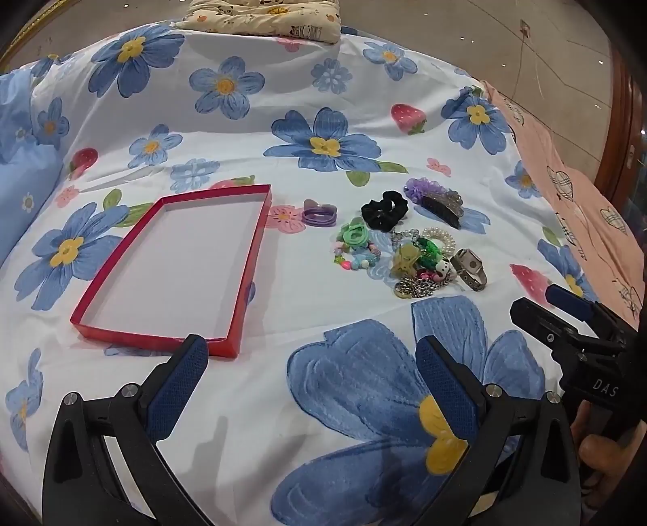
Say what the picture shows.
Black grippers are over a floral bedsheet that holds a shallow red-edged box and a small pile of bracelets, hair ties and a watch.
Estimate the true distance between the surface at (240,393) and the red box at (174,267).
7.9 inches
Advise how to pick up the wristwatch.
Grip it gently by its band, avoiding pressure on the face and keeping it clear of the nearby bracelets.
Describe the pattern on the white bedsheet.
Blue flowers with yellow centers, plus strawberries
